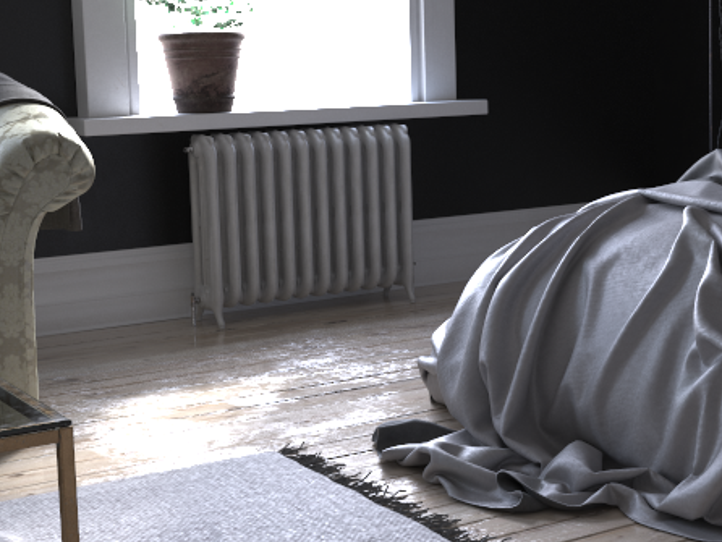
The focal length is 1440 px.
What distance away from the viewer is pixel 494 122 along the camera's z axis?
23.7 feet

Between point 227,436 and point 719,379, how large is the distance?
5.36 feet

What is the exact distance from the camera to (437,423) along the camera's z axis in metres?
4.50

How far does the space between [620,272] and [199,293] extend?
2680mm

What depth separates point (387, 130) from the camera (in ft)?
21.3

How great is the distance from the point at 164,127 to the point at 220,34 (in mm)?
456

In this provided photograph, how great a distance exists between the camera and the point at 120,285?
20.7ft

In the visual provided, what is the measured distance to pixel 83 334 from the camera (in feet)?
20.2

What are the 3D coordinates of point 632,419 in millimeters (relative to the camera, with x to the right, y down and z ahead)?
(705, 387, 3713)

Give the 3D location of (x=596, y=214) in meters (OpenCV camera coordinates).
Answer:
(0.71, -0.17, 4.30)

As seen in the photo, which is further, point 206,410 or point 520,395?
point 206,410

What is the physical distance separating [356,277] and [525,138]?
4.58 feet

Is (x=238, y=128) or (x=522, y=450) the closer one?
(x=522, y=450)

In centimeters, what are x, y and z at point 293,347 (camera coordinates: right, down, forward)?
(-26, 30, 573)

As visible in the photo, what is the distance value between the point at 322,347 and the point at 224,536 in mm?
2251

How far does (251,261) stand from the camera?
6212 millimetres

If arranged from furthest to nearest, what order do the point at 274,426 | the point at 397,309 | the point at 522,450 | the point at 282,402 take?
the point at 397,309 → the point at 282,402 → the point at 274,426 → the point at 522,450

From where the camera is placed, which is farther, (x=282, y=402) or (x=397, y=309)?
(x=397, y=309)

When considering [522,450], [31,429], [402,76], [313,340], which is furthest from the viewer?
[402,76]

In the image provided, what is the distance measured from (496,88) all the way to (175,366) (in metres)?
2.57

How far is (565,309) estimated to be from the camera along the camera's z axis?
13.2 ft

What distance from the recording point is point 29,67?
602 cm

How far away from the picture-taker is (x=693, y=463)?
136 inches
